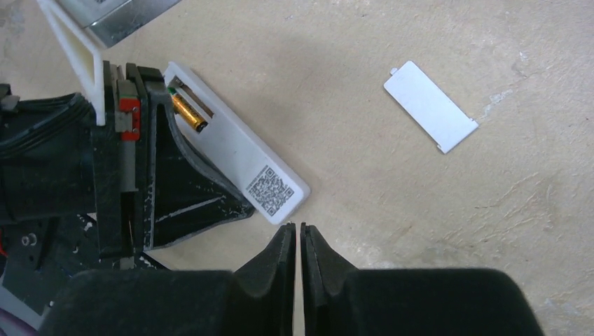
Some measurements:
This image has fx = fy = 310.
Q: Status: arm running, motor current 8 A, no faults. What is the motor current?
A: The motor current is 8 A.
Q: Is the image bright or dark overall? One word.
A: Bright
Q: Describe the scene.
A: A black gripper is beside a white device with an open battery slot, a battery showing inside and a square code printed near one end. A flat white cover lies apart from it on a beige, marked surface. Another dark gripper's fingers reach in from the bottom edge.
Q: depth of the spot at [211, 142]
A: Roughly 22.8 cm from the viewpoint.
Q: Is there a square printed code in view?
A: Yes, on the white device.
